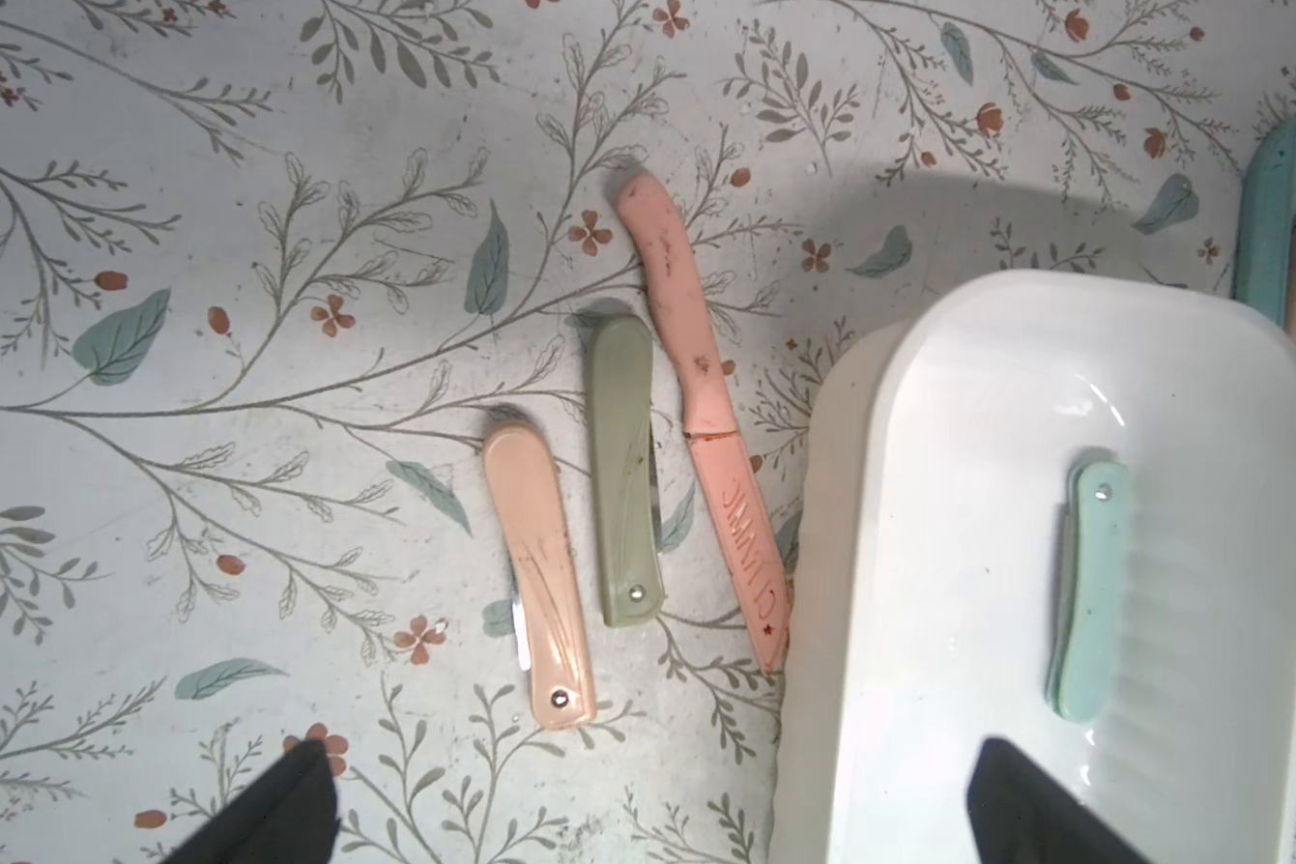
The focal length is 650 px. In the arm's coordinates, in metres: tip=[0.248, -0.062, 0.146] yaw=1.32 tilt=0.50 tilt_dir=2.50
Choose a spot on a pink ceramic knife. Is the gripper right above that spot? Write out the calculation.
Pink ceramic knife: at (646, 208)
Where the gripper would land: (570, 560)
Gap right in the image ≈ 0.024 m
Gap up in the image ≈ 0.110 m
Image right, in the arm's axes = (cos(yaw), sin(yaw)) = (cos(1.32), sin(1.32)) = (0.248, 0.969)
Image up, in the arm's axes = (-sin(yaw), cos(yaw)) = (-0.969, 0.248)
Move = gap right × image right + gap up × image up = 0.024 × (0.248, 0.969) + 0.110 × (-0.969, 0.248) = (-0.101, 0.051) m
Target = tip + move = (0.248, -0.062) + (-0.101, 0.051) = (0.147, -0.011) m
Distance to move = √((-0.101)² + 0.051²) = 0.113 m
Lined up (within 0.02 m)? 0.113 ≥ 0.02, so no
